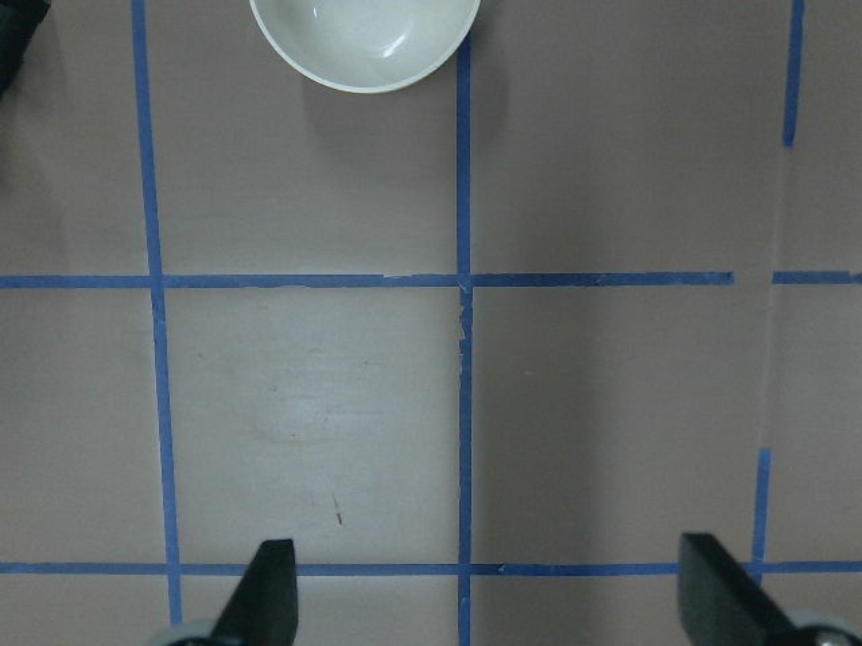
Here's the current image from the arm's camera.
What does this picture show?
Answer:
A gripper's view of a flat grey-beige surface marked with a grid of blue tape, with a pale, round bowl-like dish at the top edge.
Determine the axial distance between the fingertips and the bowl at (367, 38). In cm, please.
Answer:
32
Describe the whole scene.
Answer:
A plain, lightly scuffed surface is divided into squares by blue tape lines, with some gaps in the tape on the right. A pale, glossy round dish is partly in view at the top, and a dark object shows in the top left corner. Two dark gripper fingers appear at the bottom.
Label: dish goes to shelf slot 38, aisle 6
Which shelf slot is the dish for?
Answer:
Slot 38
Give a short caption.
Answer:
Pale dish on a blue-taped grid
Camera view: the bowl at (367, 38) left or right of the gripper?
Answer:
left
